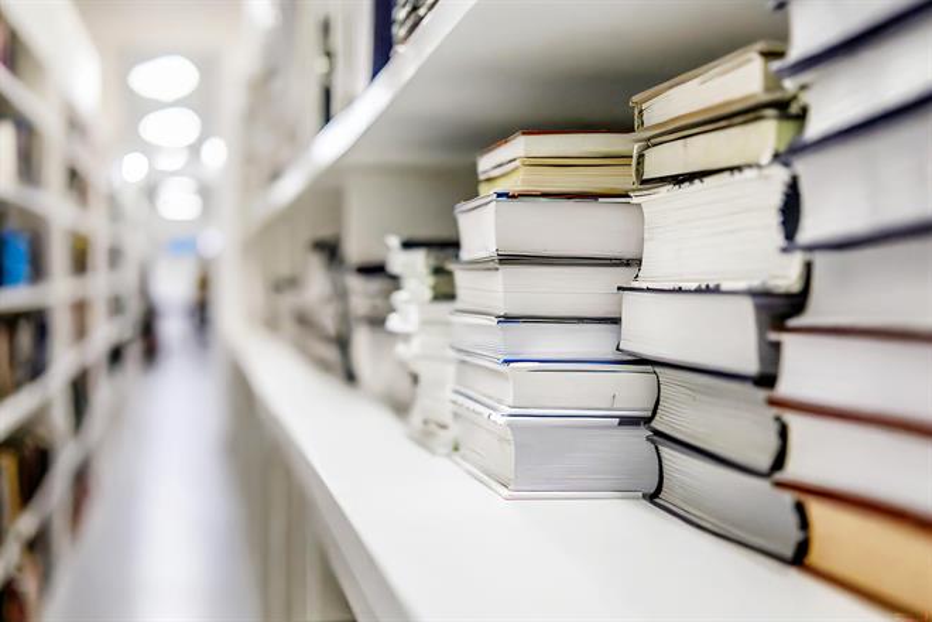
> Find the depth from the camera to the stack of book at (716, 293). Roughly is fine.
100 cm
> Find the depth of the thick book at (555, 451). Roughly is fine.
117 cm
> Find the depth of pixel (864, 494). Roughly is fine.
90 cm
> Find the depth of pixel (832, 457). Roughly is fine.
92 cm
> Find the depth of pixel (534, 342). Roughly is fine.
120 cm
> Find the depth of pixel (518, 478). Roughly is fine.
117 cm
